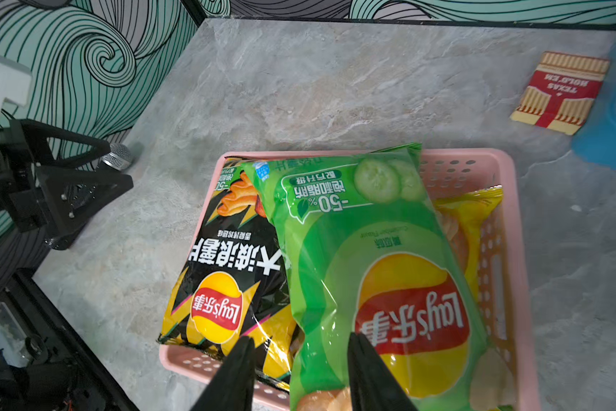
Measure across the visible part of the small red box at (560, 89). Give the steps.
Real size ~ 10.1 cm
Edges: (543, 127), (577, 55)
Size in the image = sqrt((577 - 543)**2 + (127 - 55)**2) = 80 px
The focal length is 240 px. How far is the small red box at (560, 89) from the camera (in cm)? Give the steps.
Distance from the camera = focal length * real size / size in the image = 240 * 10.1 / 80 = 30.3 cm
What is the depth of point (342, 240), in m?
0.153
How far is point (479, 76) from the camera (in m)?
0.351
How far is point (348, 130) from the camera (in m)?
0.381
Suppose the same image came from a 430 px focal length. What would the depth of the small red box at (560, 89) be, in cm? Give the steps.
Distance from the camera = focal length * real size / size in the image = 430 * 10.1 / 80 = 54.3 cm
